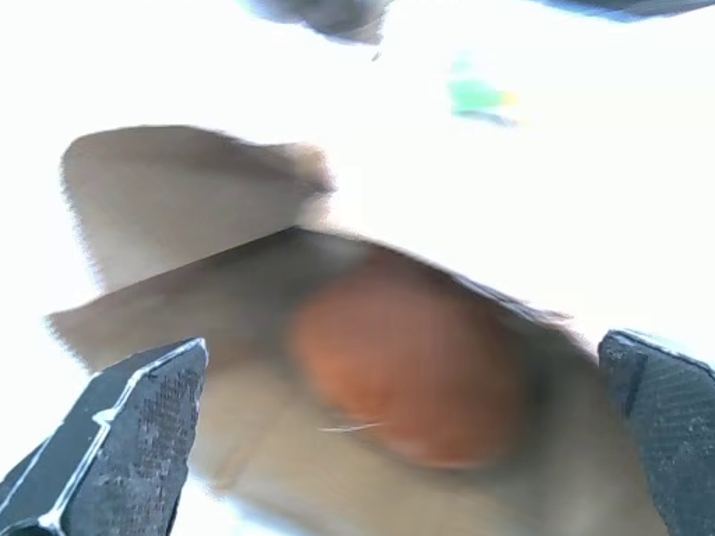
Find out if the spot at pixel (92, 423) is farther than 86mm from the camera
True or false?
False
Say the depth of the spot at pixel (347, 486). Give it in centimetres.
16.9cm from the camera.
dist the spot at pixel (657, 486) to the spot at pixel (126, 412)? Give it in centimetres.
8.0cm or so.
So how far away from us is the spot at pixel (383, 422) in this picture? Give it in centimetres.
The depth is 18.7cm.
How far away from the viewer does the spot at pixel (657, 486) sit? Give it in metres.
It's 0.085m away.
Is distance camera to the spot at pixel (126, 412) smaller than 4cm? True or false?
False
